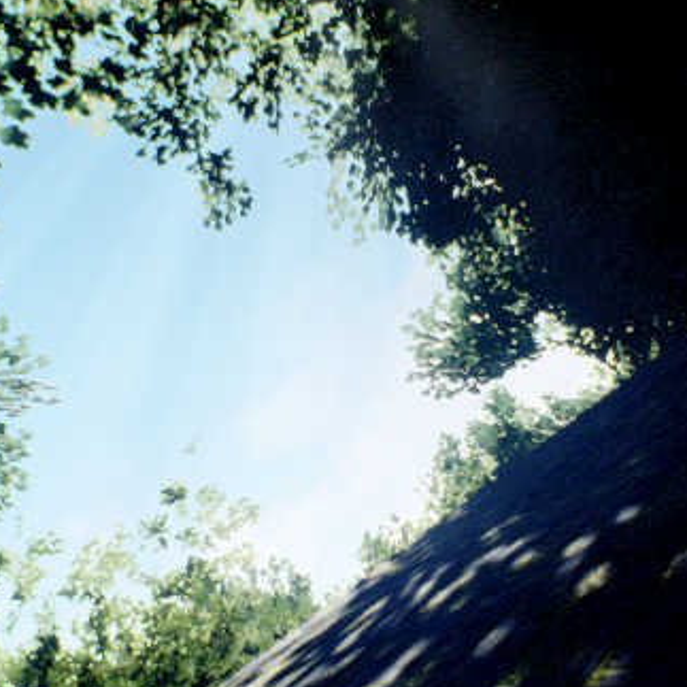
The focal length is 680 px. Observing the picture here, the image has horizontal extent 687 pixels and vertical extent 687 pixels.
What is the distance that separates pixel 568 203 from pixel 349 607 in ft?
53.8

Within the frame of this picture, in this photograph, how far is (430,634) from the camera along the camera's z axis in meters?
2.82

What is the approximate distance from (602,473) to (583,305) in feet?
42.9

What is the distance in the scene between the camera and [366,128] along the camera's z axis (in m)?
16.0

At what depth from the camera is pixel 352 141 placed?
15.8 metres

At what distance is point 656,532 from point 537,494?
9.12 feet

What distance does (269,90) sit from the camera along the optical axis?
9213 mm

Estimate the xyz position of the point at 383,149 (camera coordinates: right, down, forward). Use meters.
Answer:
(0.95, -4.32, 15.92)

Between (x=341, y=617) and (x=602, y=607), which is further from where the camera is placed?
(x=341, y=617)

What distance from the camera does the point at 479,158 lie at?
17.1m

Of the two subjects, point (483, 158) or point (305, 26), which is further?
point (305, 26)

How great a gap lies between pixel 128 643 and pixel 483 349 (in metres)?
16.5

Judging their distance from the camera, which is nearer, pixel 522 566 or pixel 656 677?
pixel 656 677

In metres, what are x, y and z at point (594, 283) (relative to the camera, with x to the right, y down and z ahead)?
(5.77, -1.31, 15.62)

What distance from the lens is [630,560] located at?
214cm

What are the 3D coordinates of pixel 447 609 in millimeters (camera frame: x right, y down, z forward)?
(496, 1259, 3089)

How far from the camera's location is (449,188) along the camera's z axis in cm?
1771

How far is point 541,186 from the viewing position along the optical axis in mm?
16102

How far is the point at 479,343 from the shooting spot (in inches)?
786

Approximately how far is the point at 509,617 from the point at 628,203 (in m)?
13.7

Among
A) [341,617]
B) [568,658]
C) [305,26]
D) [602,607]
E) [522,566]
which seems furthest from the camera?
[305,26]

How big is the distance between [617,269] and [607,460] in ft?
36.0

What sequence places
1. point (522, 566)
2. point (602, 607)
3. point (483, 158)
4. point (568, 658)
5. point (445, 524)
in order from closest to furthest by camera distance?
1. point (568, 658)
2. point (602, 607)
3. point (522, 566)
4. point (445, 524)
5. point (483, 158)
